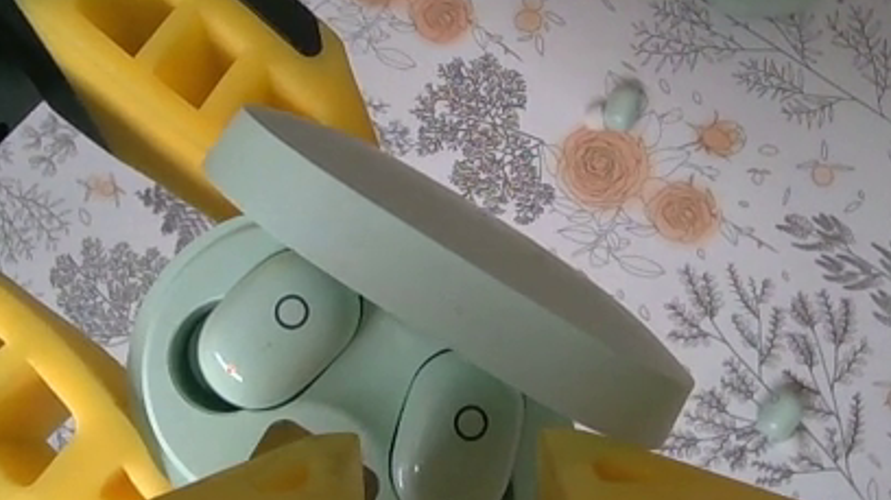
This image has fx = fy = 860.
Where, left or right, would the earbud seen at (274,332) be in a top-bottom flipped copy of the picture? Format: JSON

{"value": "left"}

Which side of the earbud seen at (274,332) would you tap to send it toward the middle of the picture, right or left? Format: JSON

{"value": "left"}

